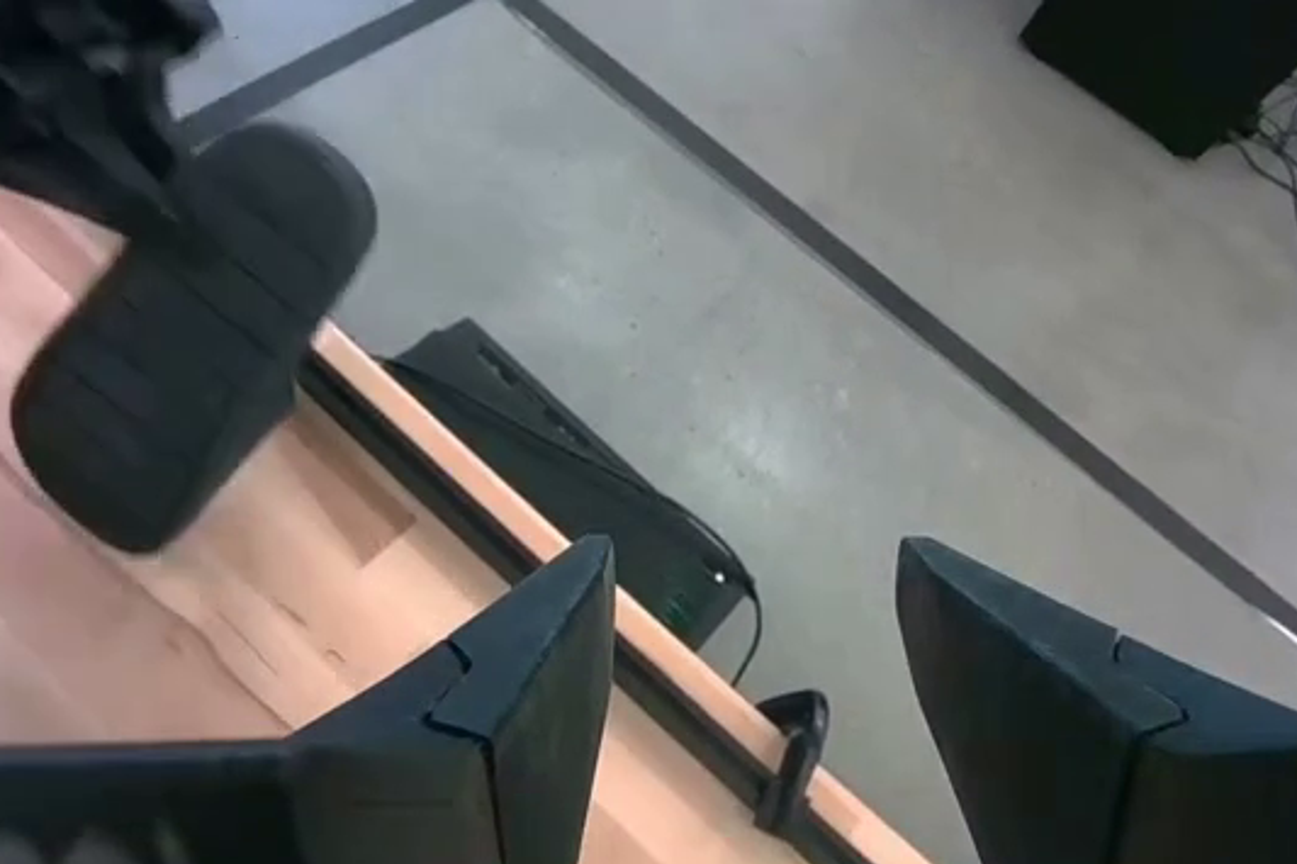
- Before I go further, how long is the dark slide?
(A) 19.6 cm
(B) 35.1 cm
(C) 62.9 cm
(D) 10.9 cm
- A
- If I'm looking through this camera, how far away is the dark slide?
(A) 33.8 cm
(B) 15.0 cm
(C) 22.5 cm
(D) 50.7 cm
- A
